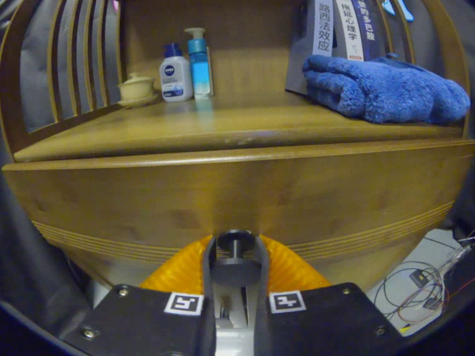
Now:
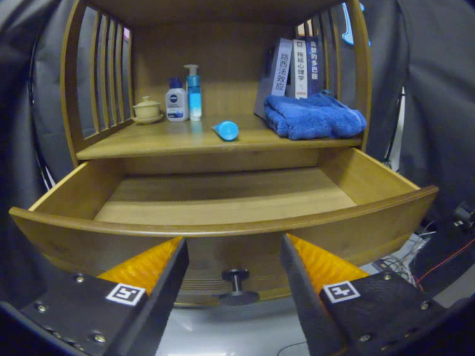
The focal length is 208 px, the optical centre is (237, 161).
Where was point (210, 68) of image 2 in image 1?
[222, 35]
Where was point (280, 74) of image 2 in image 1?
[322, 29]
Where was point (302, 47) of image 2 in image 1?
[346, 0]
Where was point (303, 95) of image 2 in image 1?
[359, 59]
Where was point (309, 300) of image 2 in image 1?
on the gripper
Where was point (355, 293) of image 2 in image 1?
on the gripper
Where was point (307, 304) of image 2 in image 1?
on the gripper
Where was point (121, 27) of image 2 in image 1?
out of view
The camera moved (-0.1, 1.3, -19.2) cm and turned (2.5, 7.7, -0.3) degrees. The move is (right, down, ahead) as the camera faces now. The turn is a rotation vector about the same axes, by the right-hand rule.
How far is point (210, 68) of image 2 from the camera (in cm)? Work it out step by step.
Match in image 1: (222, 35)
Lens distortion: too large to triangulate
Depth: about 60.1 cm
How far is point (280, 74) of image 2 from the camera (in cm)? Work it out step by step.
Match in image 1: (322, 29)
Lens distortion: too large to triangulate
Depth: about 47.8 cm
